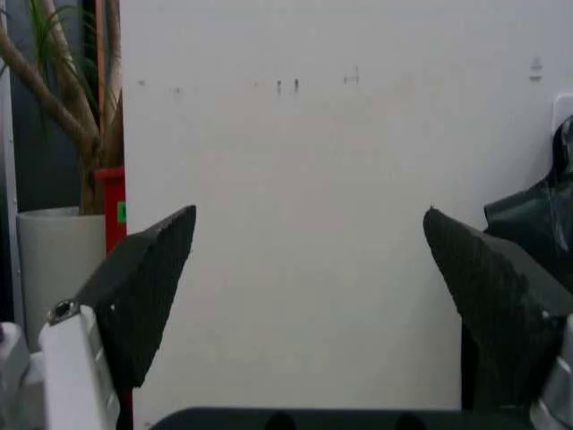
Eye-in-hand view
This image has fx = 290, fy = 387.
Query: Tell me the distance between the camera and the white plant pot at pixel column 54, row 260.
Result: 760 mm
Query: what's the real distance the spot at pixel column 15, row 210 to the white plant pot at pixel column 54, row 260
Result: 334 mm
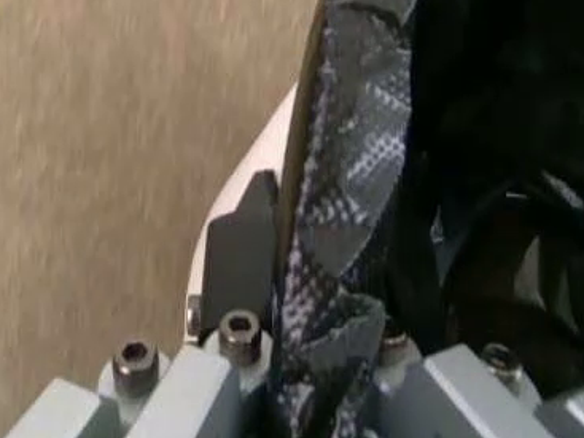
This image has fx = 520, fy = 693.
Query: Tell me the distance between the camera and the spot at pixel column 244, row 137.
Result: 413 mm
Query: what's the real distance the spot at pixel column 215, row 48 to the spot at pixel column 50, row 113
Result: 136 mm
